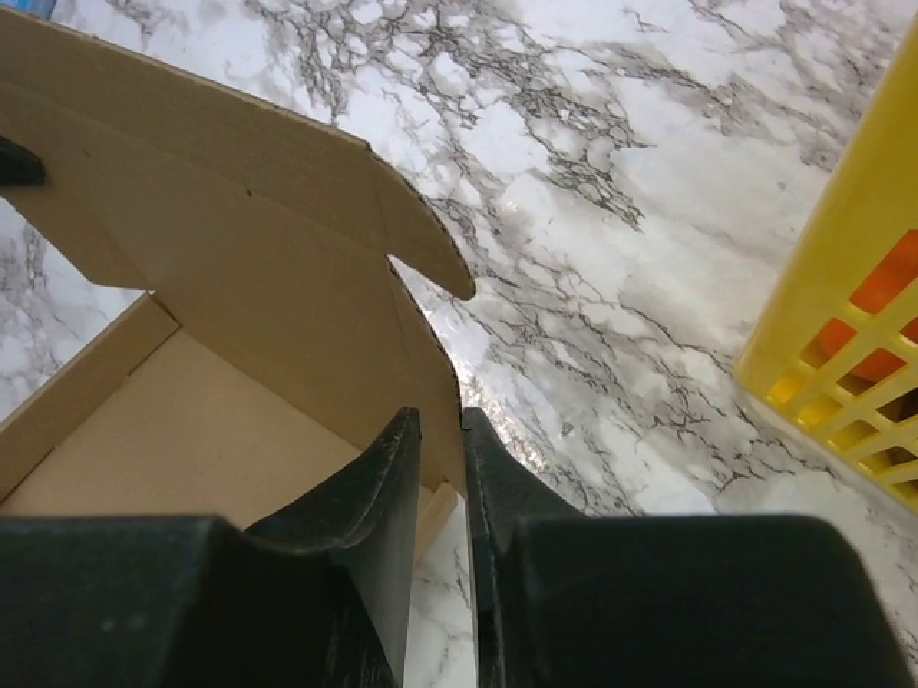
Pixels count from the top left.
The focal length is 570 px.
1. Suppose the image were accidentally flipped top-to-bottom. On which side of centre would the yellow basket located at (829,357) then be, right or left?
right
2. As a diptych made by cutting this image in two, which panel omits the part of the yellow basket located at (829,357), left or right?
left
